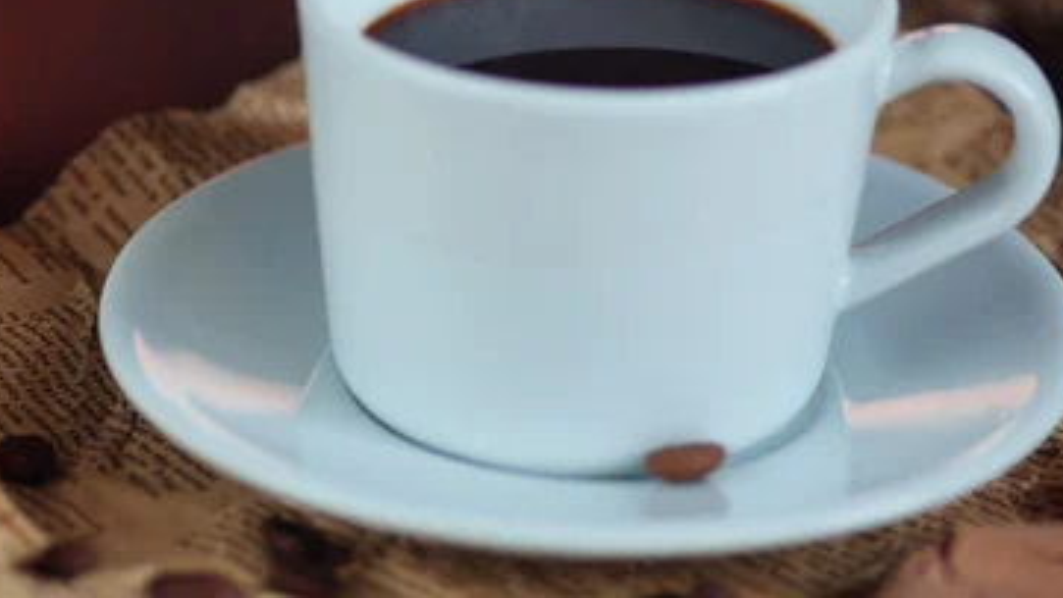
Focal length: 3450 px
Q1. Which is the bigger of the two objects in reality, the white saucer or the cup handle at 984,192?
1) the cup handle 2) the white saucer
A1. 2

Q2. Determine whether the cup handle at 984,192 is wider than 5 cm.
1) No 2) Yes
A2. 1

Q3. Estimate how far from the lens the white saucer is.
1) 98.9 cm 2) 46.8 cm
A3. 2

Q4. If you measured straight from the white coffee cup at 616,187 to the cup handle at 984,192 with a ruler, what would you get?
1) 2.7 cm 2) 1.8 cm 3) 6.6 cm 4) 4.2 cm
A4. 3

